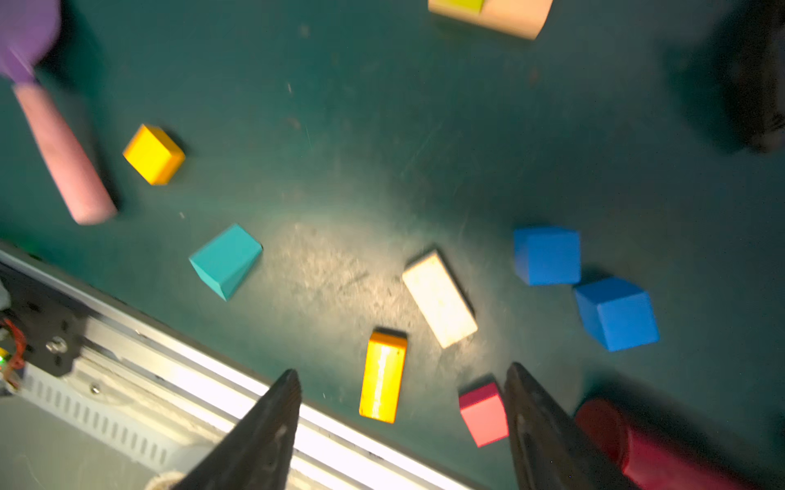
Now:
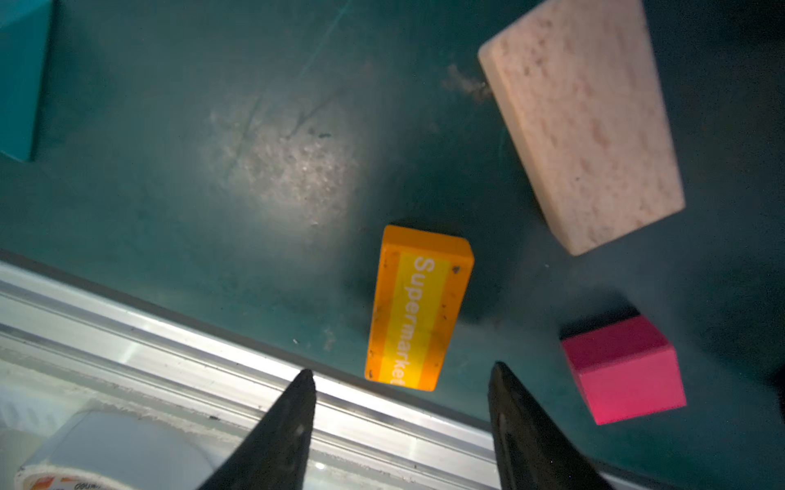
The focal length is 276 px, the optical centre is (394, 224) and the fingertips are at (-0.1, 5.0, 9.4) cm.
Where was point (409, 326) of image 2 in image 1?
[380, 382]
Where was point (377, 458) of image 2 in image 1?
out of view
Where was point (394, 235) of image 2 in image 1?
[374, 337]
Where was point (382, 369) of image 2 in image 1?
[367, 407]
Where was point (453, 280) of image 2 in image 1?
[397, 358]
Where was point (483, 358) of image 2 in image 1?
[422, 407]
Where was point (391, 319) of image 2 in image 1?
[372, 377]
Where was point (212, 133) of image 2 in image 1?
[305, 291]
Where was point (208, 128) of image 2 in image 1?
[304, 289]
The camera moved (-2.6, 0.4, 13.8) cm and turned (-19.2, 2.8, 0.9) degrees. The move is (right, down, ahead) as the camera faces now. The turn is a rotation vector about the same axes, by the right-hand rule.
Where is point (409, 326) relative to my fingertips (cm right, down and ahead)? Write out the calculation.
In image 1: (380, 382)
Lens distortion: small, but non-square pixels can throw off triangulation
Estimated depth ≈ 9.5 cm
Right of the camera ≈ 0.5 cm
Down from the camera ≈ 3.3 cm
From the fingertips = (right, down, depth) - fingertips = (0.5, 3.3, 9.5) - (-0.1, 5.0, 9.4) = (0.6, -1.7, 0.1) cm
If I closed now, would that point be between the fingertips? maybe
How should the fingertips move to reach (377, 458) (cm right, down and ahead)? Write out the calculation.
In image 1: out of view, so can't triangulate
Estimated depth ≈ 15.6 cm
Right of the camera ≈ -1.0 cm
Down from the camera ≈ 12.4 cm
From the fingertips = (right, down, depth) - fingertips = (-1.0, 12.4, 15.6) - (-0.1, 5.0, 9.4) = (-0.9, 7.4, 6.2) cm
If I closed now, would that point be between the fingertips? no
